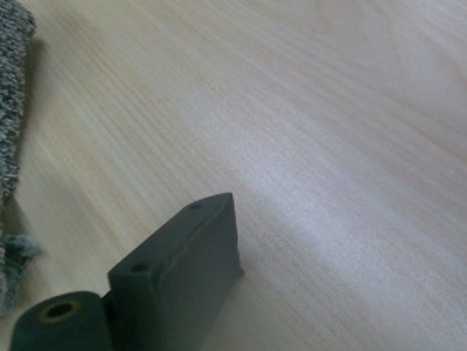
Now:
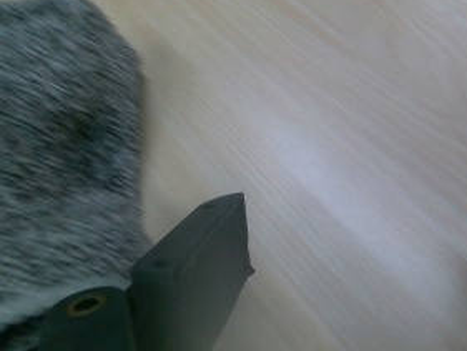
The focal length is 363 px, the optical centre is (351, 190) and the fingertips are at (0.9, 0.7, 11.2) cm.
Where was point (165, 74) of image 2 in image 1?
[68, 39]
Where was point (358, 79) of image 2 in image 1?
[281, 39]
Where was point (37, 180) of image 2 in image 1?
out of view
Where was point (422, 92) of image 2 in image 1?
[352, 50]
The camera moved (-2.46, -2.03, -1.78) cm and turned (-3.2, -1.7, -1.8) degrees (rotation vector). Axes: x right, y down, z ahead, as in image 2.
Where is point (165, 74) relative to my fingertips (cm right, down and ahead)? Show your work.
In image 1: (68, 39)
Lens distortion: small
Corrected for the turn = (68, 39) rotated by (3.2, 1.7, 1.8) degrees = (83, 10)
Shift in x = 83 - 165 = -82 px
Pixels from centre = 83 - 351 = -268 px
Depth = (focal length * move right - pixels from centre * move ahead) / shift = (363 * (-2.46) - (-268) * (-1.78)) / (-82) = (-892.98 - 477.04) / (-82) = -1370.02 / (-82) = 16.7 cm
Right of the camera: about -8.7 cm
Down from the camera: about -5.4 cm
Offset = (right, down, depth) - fingertips = (-8.7, -5.4, 16.7) - (0.9, 0.7, 11.2) = (-9.6, -6.1, 5.5) cm
Between the fingers? no
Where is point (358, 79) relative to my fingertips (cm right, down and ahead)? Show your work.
In image 1: (281, 39)
Lens distortion: small
Corrected for the turn = (281, 39) rotated by (3.2, 1.7, 1.8) degrees = (296, 13)
Shift in y = 13 - 79 = -66 px
Pixels from centre = 13 - 190 = -177 px
Depth = (focal length * move down - pixels from centre * move ahead) / shift = (363 * (-2.03) - (-177) * (-1.78)) / (-66) = (-736.89 - 315.06) / (-66) = -1051.95 / (-66) = 15.9 cm
Right of the camera = (x - centre x) * depth / focal length = (358 - 351) * 15.9 / 363 = 0.3 cm
Down from the camera = (y - centre y) * depth / focal length = (79 - 190) * 15.9 / 363 = -4.9 cm
Offset = (right, down, depth) - fingertips = (0.3, -4.9, 15.9) - (0.9, 0.7, 11.2) = (-0.6, -5.6, 4.7) cm
Between the fingers? no
